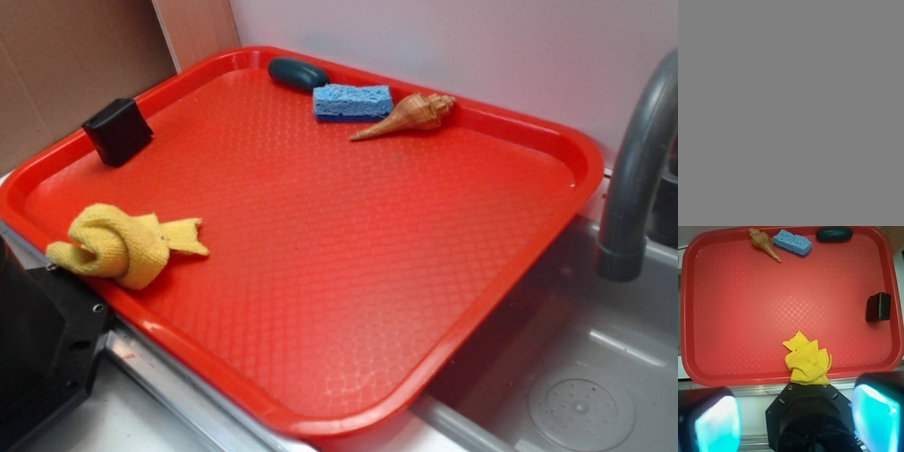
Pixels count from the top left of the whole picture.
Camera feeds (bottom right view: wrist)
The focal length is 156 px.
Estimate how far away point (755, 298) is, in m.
0.305
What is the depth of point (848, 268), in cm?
31.8
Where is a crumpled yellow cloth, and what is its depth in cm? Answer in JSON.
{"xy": [808, 359], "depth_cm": 25.8}
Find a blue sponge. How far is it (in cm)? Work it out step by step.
Pixel: (792, 242)
Edge pixels: (775, 235), (810, 250)
Span in pixels = sqrt((810 - 775)^2 + (250 - 235)^2) = 38 px
Real span: about 7.7 cm
Distance from the camera = focal length * real span / span in pixels = 156 * 7.7 / 38 = 31.6 cm
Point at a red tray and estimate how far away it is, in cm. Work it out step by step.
Pixel: (740, 320)
Edge pixels: (681, 309), (898, 296)
Span in pixels = sqrt((898 - 681)^2 + (309 - 296)^2) = 217 px
Real span: about 42.8 cm
Distance from the camera = focal length * real span / span in pixels = 156 * 42.8 / 217 = 30.8 cm
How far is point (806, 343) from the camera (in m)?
0.295
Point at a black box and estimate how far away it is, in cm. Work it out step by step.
Pixel: (878, 307)
Edge pixels: (877, 321), (879, 292)
Span in pixels = sqrt((879 - 877)^2 + (321 - 292)^2) = 29 px
Real span: about 5.3 cm
Distance from the camera = focal length * real span / span in pixels = 156 * 5.3 / 29 = 28.5 cm
